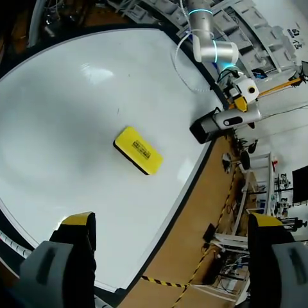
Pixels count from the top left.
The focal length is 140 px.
The physical length of the eraser at pixel <138, 151> comes to roughly 11.2 centimeters.
